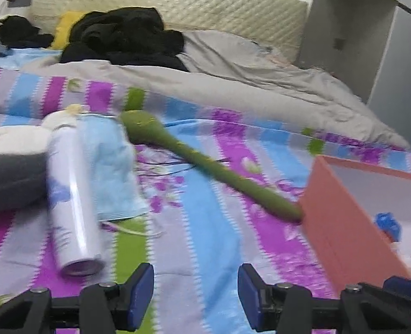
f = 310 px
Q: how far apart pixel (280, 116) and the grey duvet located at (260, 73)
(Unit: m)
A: 0.401
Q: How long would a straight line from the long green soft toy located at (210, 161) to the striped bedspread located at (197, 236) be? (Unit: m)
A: 0.205
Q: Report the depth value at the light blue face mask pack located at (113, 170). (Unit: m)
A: 0.497
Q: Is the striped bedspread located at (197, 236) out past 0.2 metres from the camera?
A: yes
